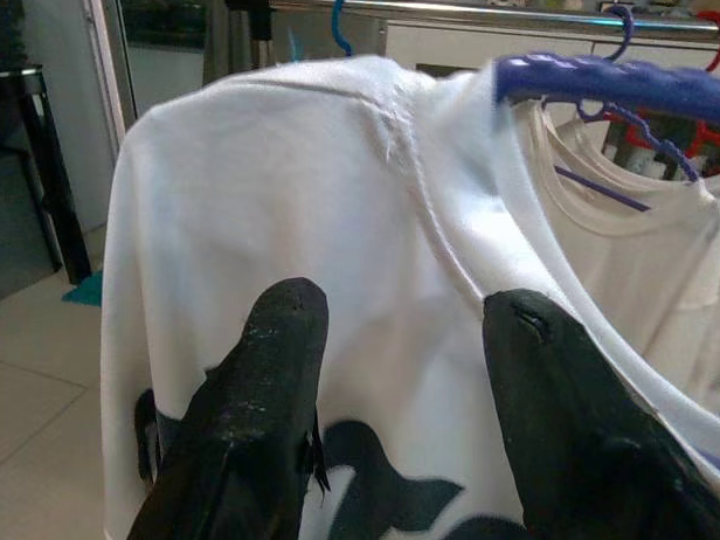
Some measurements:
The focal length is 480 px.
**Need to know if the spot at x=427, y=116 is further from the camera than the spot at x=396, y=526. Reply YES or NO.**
NO.

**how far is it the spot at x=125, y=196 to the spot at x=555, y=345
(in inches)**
Approx. 5.7 in.

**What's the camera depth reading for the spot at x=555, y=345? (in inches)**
Approx. 2.9 in.

